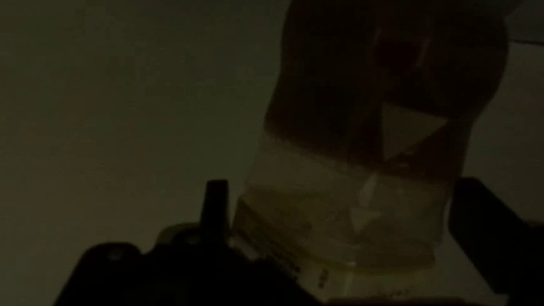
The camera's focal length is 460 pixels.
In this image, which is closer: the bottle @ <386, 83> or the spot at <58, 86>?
bottle @ <386, 83>
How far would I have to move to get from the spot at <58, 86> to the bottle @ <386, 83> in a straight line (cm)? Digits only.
20.0
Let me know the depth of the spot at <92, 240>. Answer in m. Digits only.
0.287
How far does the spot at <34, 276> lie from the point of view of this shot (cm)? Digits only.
28.5
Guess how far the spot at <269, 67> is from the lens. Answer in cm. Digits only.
27.9
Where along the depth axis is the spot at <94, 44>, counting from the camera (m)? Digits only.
0.260
